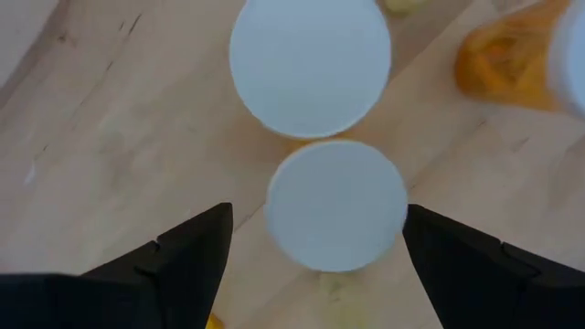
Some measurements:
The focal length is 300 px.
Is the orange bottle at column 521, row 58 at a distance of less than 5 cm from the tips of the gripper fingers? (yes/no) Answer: No
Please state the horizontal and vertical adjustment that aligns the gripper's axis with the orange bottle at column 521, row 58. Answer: Aligning the claw with the orange bottle at column 521, row 58 in the tool frame takes 7.0 cm to the right and 5.6 cm up.
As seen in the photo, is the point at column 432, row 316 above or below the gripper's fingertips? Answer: In the photo, the point at column 432, row 316 is below the gripper's fingertips.
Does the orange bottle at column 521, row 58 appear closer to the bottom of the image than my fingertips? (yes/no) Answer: No.
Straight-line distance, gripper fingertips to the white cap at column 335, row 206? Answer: The white cap at column 335, row 206 lies roughly 1.2 cm from the fingertips.
